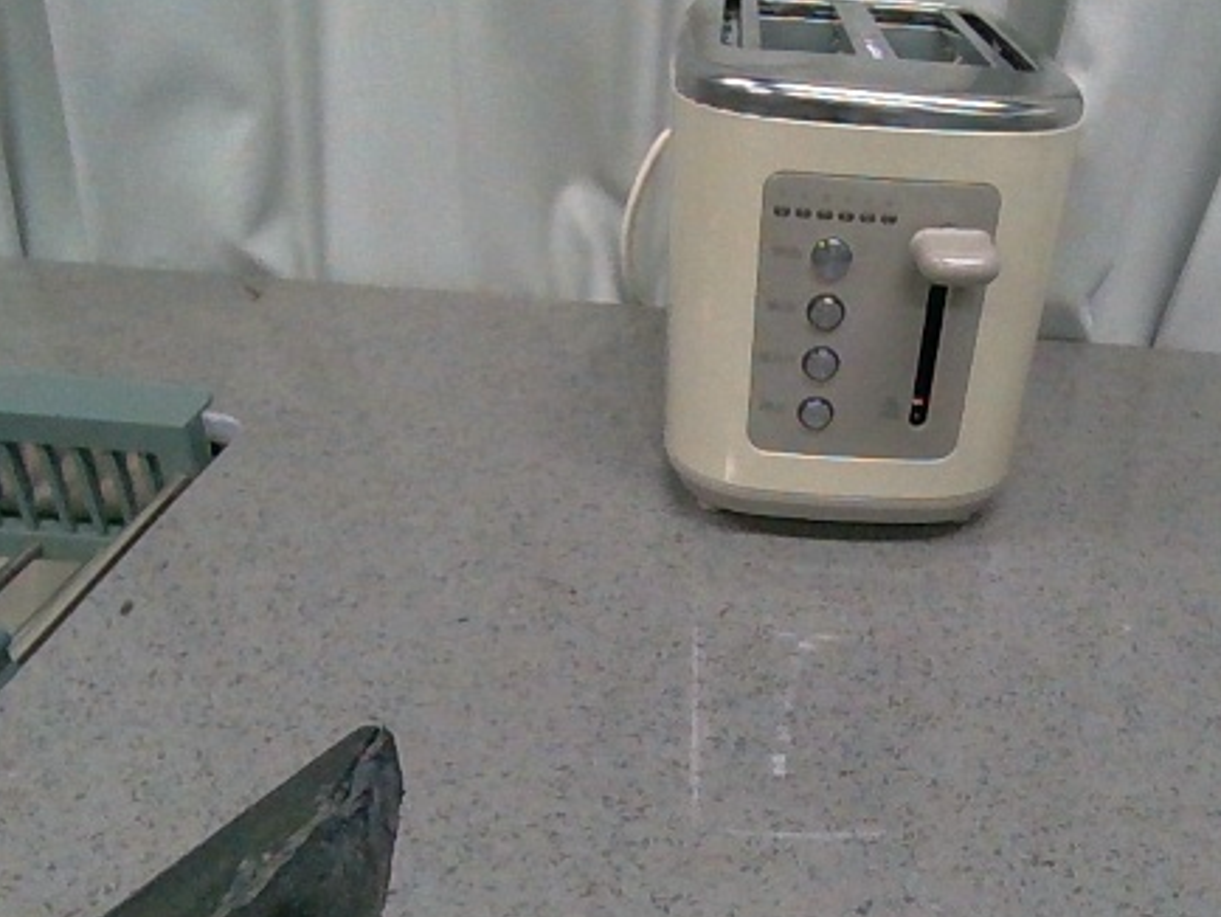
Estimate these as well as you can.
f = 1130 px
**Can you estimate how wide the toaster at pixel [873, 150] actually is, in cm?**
14.5 centimetres.

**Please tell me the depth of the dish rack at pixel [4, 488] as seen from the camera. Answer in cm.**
59.2 centimetres.

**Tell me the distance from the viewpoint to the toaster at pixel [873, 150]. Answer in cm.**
39.1 centimetres.

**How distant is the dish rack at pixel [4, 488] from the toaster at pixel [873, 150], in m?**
0.495 metres.

